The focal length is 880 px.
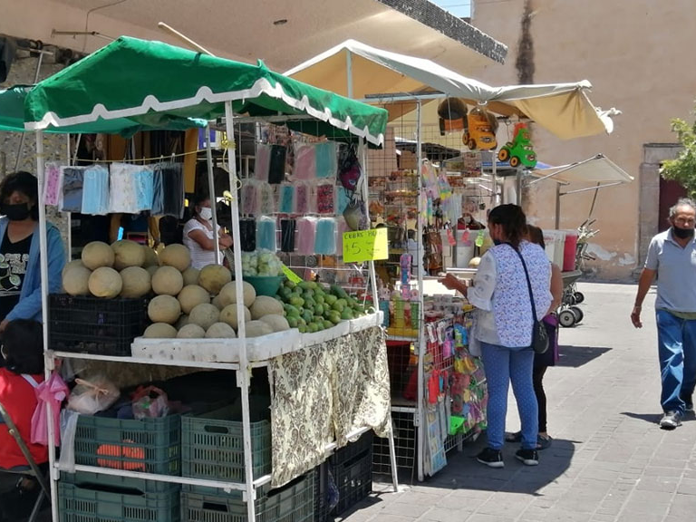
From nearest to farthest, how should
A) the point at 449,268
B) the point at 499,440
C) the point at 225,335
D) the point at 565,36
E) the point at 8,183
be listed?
the point at 225,335, the point at 8,183, the point at 499,440, the point at 449,268, the point at 565,36

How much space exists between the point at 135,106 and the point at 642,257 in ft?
71.4

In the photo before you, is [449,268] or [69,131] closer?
[69,131]

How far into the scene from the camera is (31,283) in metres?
4.96

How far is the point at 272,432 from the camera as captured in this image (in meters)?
4.13

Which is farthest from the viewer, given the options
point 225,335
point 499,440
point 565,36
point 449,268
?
point 565,36

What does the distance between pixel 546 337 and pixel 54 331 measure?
3163 millimetres

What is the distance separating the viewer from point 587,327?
13.9 m

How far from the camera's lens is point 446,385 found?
19.7 ft

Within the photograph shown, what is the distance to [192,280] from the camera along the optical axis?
455cm

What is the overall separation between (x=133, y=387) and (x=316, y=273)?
1592 mm

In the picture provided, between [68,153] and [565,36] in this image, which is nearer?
[68,153]

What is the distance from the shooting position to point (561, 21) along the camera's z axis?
79.8 feet

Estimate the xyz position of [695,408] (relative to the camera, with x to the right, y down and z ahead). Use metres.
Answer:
(3.06, 1.30, 7.70)

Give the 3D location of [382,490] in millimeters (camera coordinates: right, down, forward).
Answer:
(221, 1451, 5533)

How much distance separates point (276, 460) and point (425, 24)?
5686 millimetres

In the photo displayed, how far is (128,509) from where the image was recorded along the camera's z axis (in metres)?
4.31

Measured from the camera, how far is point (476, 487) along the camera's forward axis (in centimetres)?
558

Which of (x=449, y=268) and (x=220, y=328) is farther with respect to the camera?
(x=449, y=268)

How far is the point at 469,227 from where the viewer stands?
25.7ft

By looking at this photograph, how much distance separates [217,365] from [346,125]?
1.50 meters

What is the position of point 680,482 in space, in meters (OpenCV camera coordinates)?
(2.13, 1.42, 5.59)

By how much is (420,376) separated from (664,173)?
18417 mm
